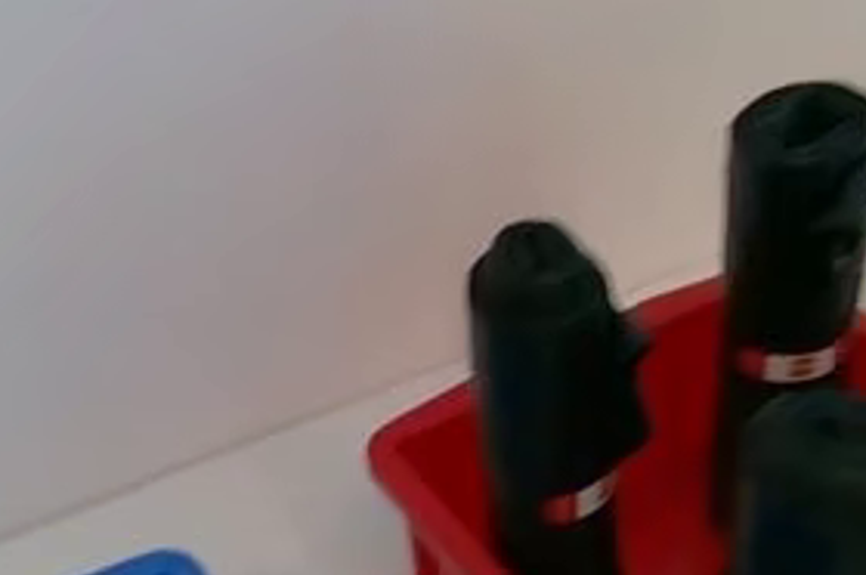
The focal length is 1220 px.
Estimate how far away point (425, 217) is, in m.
0.494
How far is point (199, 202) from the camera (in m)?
0.444
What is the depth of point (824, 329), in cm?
35.8
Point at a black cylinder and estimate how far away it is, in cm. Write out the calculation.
Position in the image: (805, 168)
Edge pixels: (724, 300), (853, 307)
Size in the image = √((853 − 724)² + (307 − 300)²) = 129 px
True size ≈ 3.6 cm
Depth = focal length × true size / size in the image = 1220 × 3.6 / 129 = 34.0 cm
